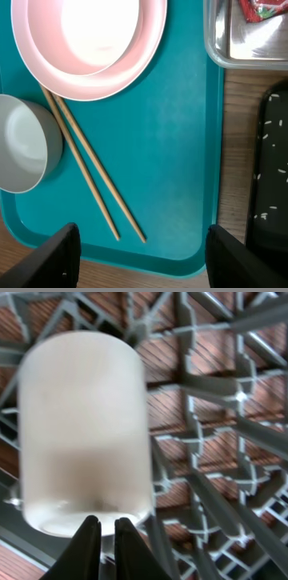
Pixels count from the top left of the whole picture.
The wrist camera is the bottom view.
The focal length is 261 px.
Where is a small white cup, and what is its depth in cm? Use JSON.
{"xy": [85, 436], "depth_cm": 10.9}
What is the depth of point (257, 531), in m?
0.190
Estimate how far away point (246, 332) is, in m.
0.172
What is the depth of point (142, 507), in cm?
11.2
